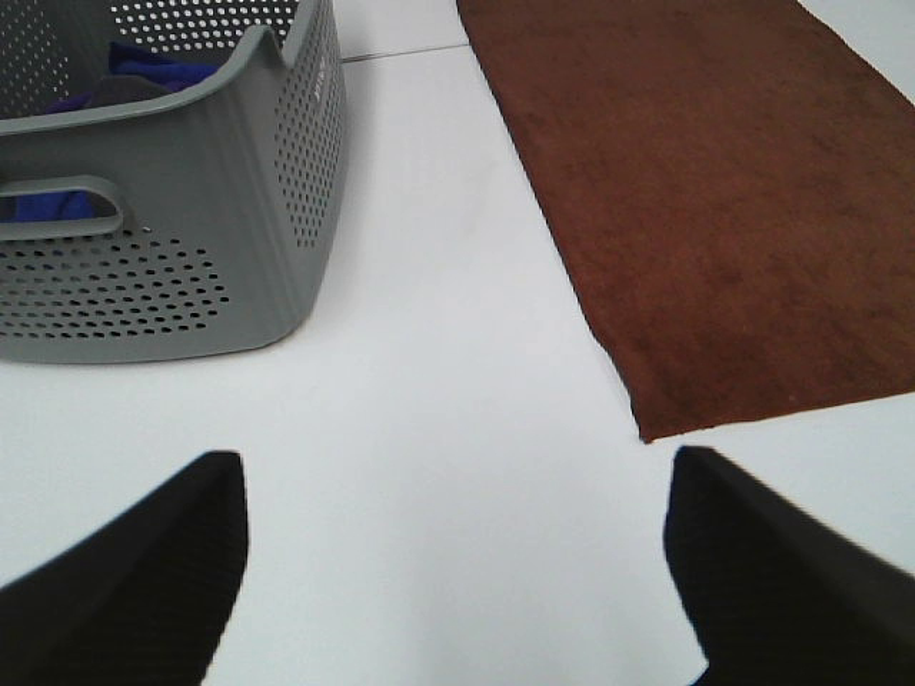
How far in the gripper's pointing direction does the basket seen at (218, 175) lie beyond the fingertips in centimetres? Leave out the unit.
26
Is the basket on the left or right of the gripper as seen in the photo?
left
